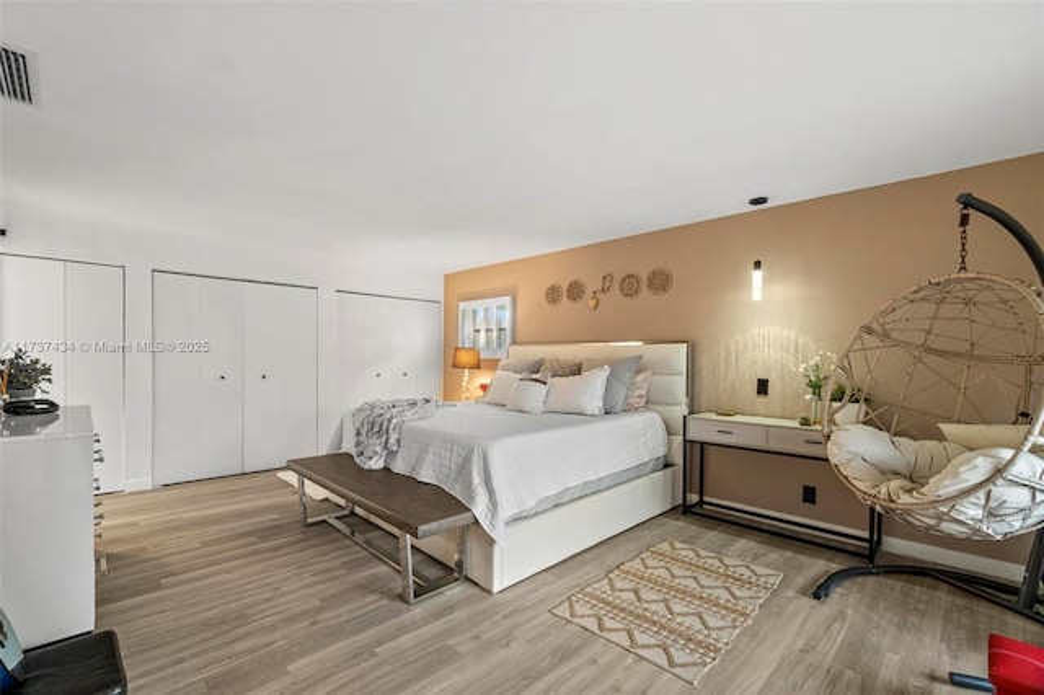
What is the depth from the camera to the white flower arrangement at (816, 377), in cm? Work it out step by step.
Opposite edges: (821, 351), (821, 398)
Actual size parallel to the image plane: about 33.1 cm
Apparent size = 398 - 351 = 47 px
Focal length: about 480 px
Distance = focal length * actual size / apparent size = 480 * 33.1 / 47 = 338.0 cm
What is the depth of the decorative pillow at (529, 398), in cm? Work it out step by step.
Opposite edges: (509, 396), (546, 395)
Actual size parallel to the image plane: about 31.7 cm
Apparent size = sqrt((546 - 509)^2 + (396 - 395)^2) = 37 px
Distance = focal length * actual size / apparent size = 480 * 31.7 / 37 = 411.2 cm
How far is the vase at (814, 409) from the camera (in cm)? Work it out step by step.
Opposite edges: (813, 393), (817, 424)
Actual size parallel to the image plane: about 21.2 cm
Apparent size = sqrt((817 - 813)^2 + (424 - 393)^2) = 31 px
Distance = focal length * actual size / apparent size = 480 * 21.2 / 31 = 328.3 cm
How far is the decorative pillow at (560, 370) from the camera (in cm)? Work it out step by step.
Opposite edges: (538, 369), (582, 369)
Actual size parallel to the image plane: about 39.4 cm
Apparent size = 582 - 538 = 44 px
Distance = focal length * actual size / apparent size = 480 * 39.4 / 44 = 429.8 cm
